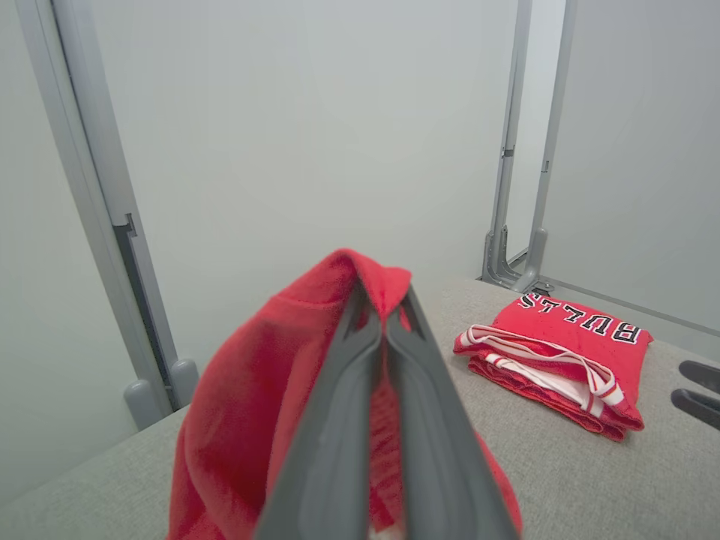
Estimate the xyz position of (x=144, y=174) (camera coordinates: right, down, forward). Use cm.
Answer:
(-29.8, -13.3, 52.3)

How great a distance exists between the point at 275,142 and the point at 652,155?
0.92 m

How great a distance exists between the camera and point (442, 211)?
99.5cm

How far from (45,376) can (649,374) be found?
759mm

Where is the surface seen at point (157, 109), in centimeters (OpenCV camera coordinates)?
(-27.5, -22.0, 50.8)

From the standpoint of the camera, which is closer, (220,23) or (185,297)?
(220,23)

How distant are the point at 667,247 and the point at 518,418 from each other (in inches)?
36.09

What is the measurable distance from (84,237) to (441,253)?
2.681 ft

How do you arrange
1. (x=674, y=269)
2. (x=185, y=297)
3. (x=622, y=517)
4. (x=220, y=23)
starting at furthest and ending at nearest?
(x=674, y=269), (x=185, y=297), (x=220, y=23), (x=622, y=517)

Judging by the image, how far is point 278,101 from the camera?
61.2cm

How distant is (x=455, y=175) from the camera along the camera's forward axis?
987 mm

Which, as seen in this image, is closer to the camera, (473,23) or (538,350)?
(538,350)

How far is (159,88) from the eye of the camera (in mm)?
502

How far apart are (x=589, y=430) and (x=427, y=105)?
74.8cm

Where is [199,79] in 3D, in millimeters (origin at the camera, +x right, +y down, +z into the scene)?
(-229, -274, 529)

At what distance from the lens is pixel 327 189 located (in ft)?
2.40

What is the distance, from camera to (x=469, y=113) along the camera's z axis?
3.110 feet

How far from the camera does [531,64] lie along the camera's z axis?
98.9cm

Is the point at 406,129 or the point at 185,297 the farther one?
the point at 406,129

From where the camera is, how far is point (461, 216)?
42.05 inches

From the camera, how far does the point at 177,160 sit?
0.54 meters

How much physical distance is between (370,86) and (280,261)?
389 mm

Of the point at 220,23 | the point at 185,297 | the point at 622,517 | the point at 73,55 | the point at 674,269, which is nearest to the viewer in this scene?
the point at 622,517
